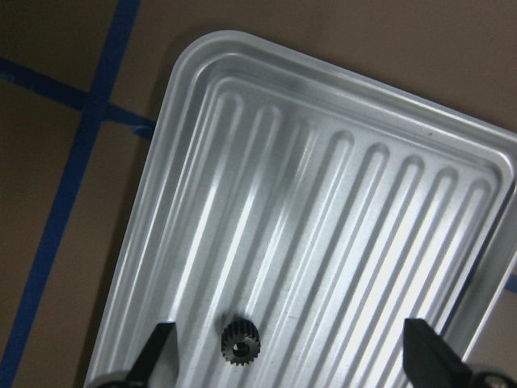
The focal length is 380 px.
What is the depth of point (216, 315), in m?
0.211
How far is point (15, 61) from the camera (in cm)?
17.8
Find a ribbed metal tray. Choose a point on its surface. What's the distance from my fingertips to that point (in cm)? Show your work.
Where the fingertips would meet: pixel (287, 329), depth ≈ 16.0 cm
Ribbed metal tray: pixel (318, 204), depth ≈ 20.1 cm
Forward = object depth − fingertip depth = 20.1 − 16.0 = 4.1 cm
Right of the fingertips ≈ 1.9 cm
Down from the fingertips ≈ -5.2 cm
Total distance = √(forward² + right² + down²) = √(4.1² + 1.9² + (-5.2)²) = 6.9 cm
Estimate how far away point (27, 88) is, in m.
0.181
